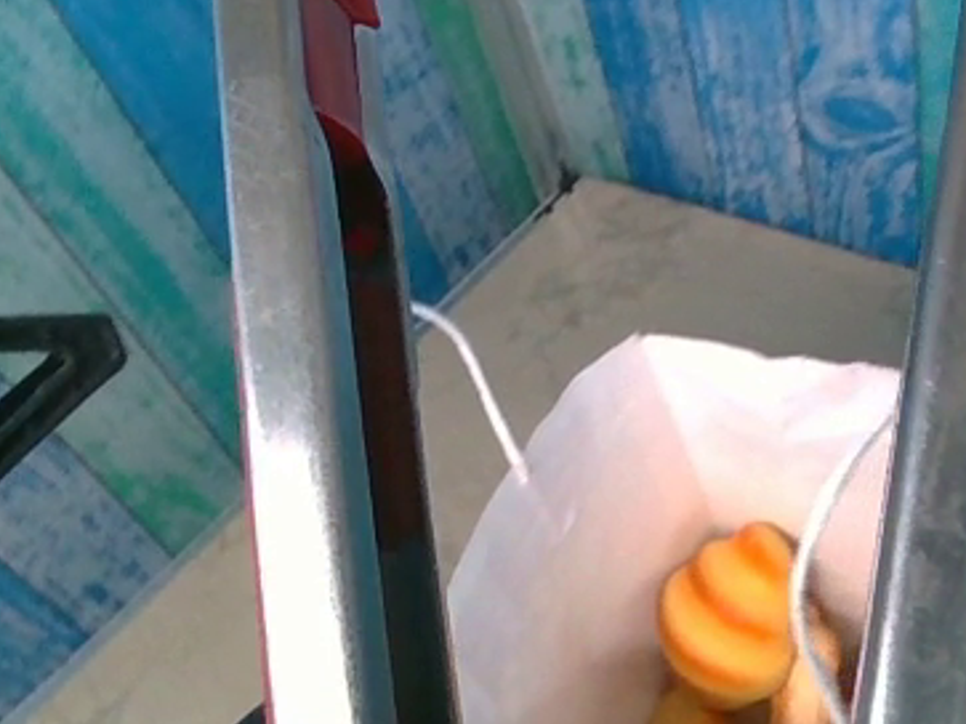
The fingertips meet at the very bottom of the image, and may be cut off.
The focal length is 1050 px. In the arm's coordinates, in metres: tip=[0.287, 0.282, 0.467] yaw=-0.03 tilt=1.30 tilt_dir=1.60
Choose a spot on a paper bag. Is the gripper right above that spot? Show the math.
Paper bag: at (685, 440)
Where the gripper would land: below the picture
Offset right in the picture ≈ -0.034 m
Offset up in the picture ≈ 0.243 m
Picture right, in the arm's axes = (cos(yaw), sin(yaw)) = (cos(-0.03), sin(-0.03)) = (1.000, -0.030)
Picture up, in the arm's axes = (-sin(yaw), cos(yaw)) = (0.030, 1.000)
Move = offset right * picture right + offset up * picture up = -0.034 * (1.000, -0.030) + 0.243 * (0.030, 1.000) = (-0.027, 0.244) m
Goal = tip + move = (0.287, 0.282) + (-0.027, 0.244) = (0.260, 0.526) m
Distance to move = sqrt((-0.027)^2 + 0.244^2) = 0.245 m
Lined up (within 0.02 m)? 0.245 >= 0.02, so no
